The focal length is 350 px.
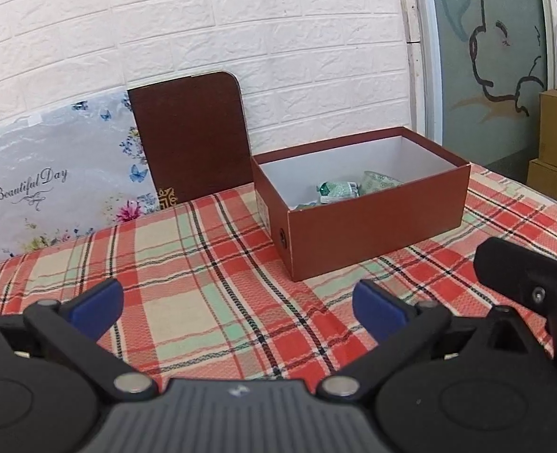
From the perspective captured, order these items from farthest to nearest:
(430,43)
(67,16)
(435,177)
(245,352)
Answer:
(430,43), (67,16), (435,177), (245,352)

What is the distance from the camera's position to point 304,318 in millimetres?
371

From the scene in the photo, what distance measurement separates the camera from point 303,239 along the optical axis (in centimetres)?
39.7

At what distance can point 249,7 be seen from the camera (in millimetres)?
583

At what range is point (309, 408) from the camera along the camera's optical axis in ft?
0.188

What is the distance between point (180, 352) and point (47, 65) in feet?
1.731

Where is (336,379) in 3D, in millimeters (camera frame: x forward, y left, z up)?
(65, -12, -31)

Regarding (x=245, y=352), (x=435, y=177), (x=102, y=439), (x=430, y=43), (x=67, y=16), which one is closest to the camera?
(x=102, y=439)

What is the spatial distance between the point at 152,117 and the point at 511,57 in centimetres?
117.2

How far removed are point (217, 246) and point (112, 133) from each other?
11.04 inches

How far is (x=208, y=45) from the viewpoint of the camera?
22.99 inches

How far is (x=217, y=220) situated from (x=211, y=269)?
0.128 meters

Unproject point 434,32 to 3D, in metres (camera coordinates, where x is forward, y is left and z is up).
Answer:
(0.737, -0.414, 0.476)

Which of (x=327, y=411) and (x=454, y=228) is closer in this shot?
(x=327, y=411)

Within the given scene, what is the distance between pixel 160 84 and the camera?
562mm

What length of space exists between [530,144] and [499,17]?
1.785ft

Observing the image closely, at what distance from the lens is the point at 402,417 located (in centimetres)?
5.3

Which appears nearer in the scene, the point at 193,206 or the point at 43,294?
the point at 43,294

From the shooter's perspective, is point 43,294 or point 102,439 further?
point 43,294

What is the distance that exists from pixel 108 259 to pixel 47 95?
1.040 ft

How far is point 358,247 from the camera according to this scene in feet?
1.409

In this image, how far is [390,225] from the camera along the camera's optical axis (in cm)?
42.7

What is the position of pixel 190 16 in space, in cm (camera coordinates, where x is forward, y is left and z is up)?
(54.8, 15.2, 38.4)
